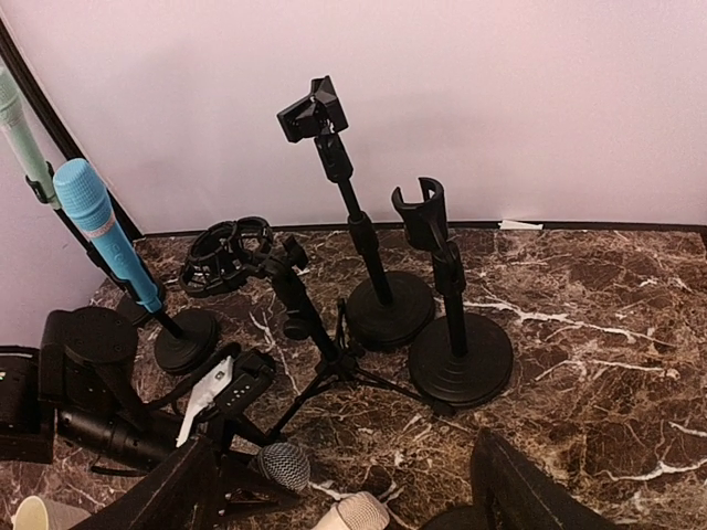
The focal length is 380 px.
closest to lens, pixel (67, 414) or pixel (242, 224): pixel (67, 414)
depth reading for pixel (588, 350): 33.9 cm
camera range to pixel (472, 447): 31.7 cm
depth to pixel (460, 342): 34.6 cm
pixel (282, 353) depth from viewpoint: 46.3 cm
